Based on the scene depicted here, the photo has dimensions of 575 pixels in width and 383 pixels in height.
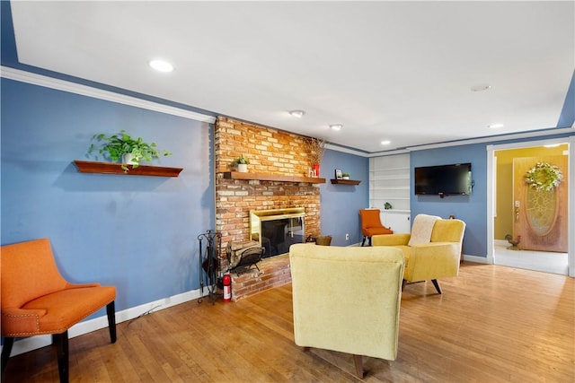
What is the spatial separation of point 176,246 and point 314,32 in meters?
2.60

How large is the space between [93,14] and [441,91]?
2.90 metres

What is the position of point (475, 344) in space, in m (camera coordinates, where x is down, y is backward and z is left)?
(1.29, -2.18, -1.58)

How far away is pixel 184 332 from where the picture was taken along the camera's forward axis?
2.43m

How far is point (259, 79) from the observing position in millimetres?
2340

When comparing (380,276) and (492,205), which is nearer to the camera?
(380,276)

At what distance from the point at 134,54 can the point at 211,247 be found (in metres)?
2.17

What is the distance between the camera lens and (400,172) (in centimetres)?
610

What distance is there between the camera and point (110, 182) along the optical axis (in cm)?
255

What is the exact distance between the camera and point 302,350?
7.04 feet

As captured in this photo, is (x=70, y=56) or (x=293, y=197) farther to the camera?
(x=293, y=197)

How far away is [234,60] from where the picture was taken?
6.59ft

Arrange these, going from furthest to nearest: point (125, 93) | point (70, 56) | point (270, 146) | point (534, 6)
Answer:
point (270, 146)
point (125, 93)
point (70, 56)
point (534, 6)

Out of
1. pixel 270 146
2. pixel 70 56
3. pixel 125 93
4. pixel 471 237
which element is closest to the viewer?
pixel 70 56

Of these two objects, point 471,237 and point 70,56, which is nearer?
point 70,56

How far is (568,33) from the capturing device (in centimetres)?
166

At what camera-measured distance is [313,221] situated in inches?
188

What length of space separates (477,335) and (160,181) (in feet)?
11.4

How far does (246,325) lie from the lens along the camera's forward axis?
2.56 metres

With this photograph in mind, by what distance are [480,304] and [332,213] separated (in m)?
2.83

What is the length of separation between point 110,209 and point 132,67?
1.35m

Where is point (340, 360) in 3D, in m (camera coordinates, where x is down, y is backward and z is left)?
(1.31, -2.02, -0.41)

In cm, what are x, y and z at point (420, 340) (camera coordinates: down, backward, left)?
(130, -227, -117)
